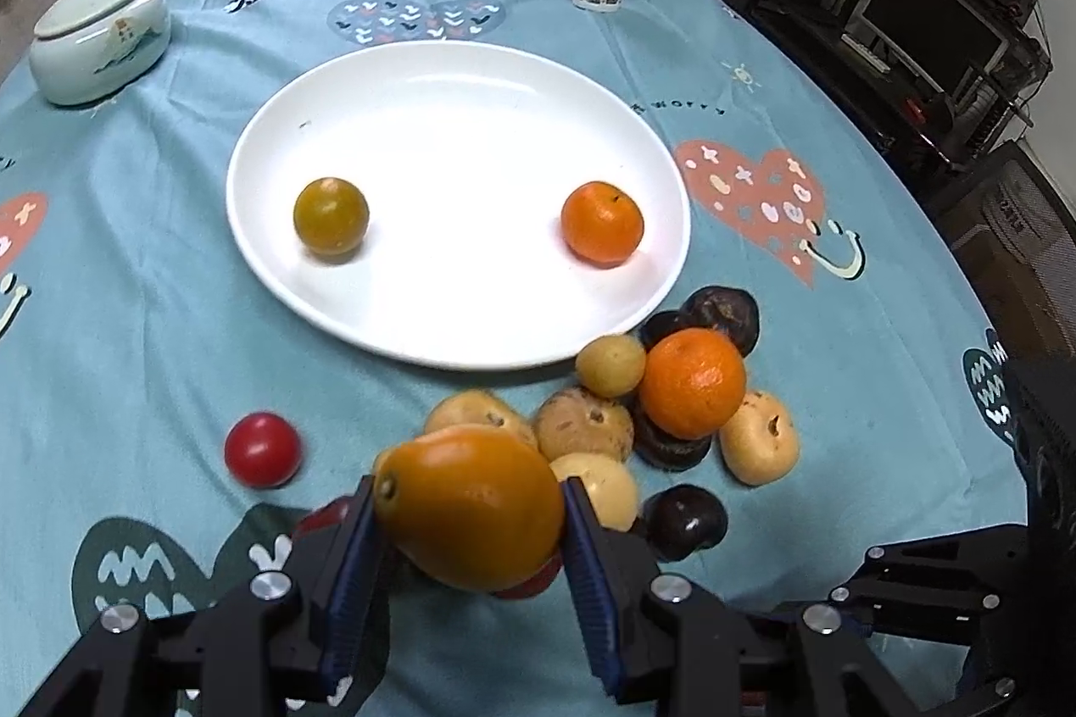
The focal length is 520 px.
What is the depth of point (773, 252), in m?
0.309
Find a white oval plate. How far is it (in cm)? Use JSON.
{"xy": [466, 144], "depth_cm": 30.8}
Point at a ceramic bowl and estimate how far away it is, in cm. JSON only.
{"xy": [108, 30], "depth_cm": 27.3}
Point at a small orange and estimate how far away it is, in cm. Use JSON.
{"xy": [603, 221], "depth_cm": 24.8}
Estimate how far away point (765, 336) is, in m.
0.274
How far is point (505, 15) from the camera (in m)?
0.420
